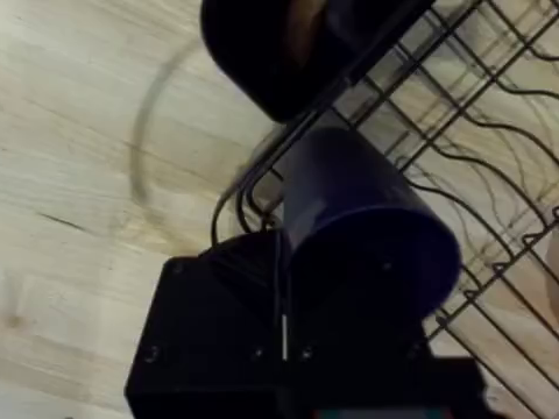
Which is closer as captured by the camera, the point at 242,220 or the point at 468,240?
the point at 242,220

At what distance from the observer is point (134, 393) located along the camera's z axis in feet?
0.368

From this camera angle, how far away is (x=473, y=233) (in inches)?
12.44

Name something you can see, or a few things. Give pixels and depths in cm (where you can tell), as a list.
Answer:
- rack [506, 153]: 30.1 cm
- cup [360, 221]

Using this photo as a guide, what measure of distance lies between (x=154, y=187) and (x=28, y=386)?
0.183 metres

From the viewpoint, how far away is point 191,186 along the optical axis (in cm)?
28.8

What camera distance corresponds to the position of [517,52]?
26.7 centimetres

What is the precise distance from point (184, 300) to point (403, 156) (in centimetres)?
20.4

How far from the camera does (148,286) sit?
0.304m

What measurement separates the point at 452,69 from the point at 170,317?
245 millimetres

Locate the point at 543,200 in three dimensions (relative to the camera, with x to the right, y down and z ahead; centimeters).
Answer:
(19.4, -0.6, 31.3)

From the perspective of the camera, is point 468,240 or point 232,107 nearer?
point 232,107

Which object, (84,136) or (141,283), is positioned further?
(141,283)

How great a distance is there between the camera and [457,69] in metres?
0.282

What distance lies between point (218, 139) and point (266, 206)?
5.6cm

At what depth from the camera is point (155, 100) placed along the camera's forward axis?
0.888ft

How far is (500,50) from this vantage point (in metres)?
0.281

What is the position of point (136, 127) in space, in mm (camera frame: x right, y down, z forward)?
(-92, -53, 274)
